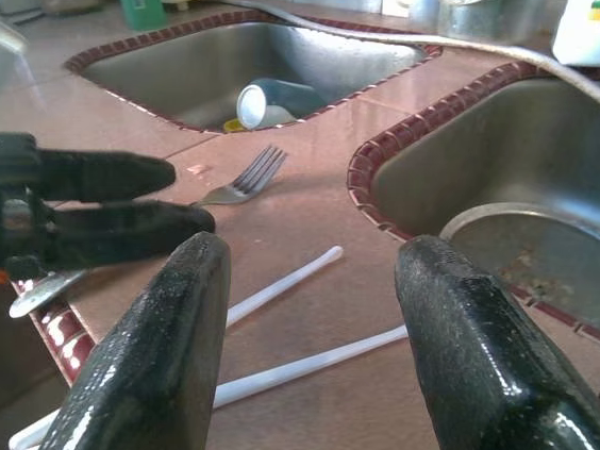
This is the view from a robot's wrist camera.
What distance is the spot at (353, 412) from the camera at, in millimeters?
approx. 154 millimeters
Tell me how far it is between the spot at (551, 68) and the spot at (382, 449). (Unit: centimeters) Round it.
approx. 41 centimeters
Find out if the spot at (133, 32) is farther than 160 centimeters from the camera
no
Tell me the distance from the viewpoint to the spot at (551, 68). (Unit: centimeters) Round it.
approx. 42 centimeters
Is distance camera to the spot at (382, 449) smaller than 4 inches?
no
